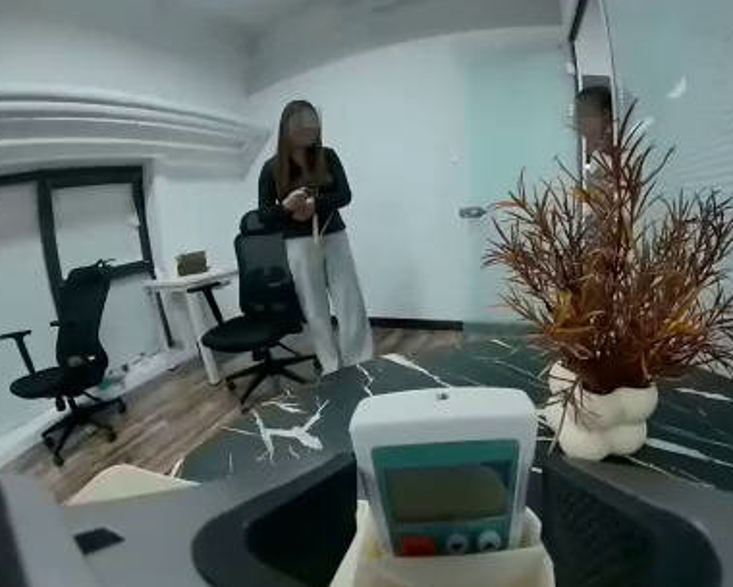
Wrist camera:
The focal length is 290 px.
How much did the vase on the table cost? I can't tell its price from the photo.
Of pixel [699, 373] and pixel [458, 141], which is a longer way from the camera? pixel [458, 141]
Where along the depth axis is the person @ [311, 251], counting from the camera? approximately 168 centimetres
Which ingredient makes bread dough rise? Usually yeast
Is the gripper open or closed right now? Open, around the handheld device
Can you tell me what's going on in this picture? A long-haired person in a dark top and light wide-leg trousers stands in an office with black swivel chairs, while a white handheld device with a screen sits in the foreground near a dark marbled table and a vase of reddish-brown foliage, and someone else is partly visible by the glass at the right.
